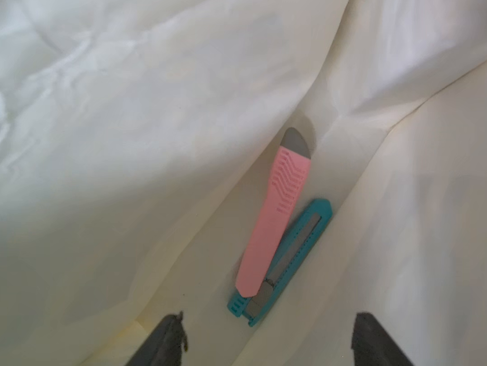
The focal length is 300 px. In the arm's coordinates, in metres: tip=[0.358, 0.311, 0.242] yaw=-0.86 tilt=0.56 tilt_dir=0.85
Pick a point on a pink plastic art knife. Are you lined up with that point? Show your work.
Pink plastic art knife: pixel (273, 220)
Spot straight below the gripper: (278, 236)
Error right in the picture: about -0.005 m
Error up in the picture: about 0.016 m
Picture right, in the arm's axes = (cos(yaw), sin(yaw)) = (cos(-0.86), sin(-0.86)) = (0.652, -0.758)
Picture up, in the arm's axes = (-sin(yaw), cos(yaw)) = (0.758, 0.652)
Move = error right * picture right + error up * picture up = -0.005 * (0.652, -0.758) + 0.016 * (0.758, 0.652) = (0.009, 0.014) m
New position = tip + move = (0.358, 0.311) + (0.009, 0.014) = (0.367, 0.325) m
Distance to move = sqrt(0.009^2 + 0.014^2) = 0.017 m
Lined up (within 0.02 m)? 0.017 < 0.02, so yes
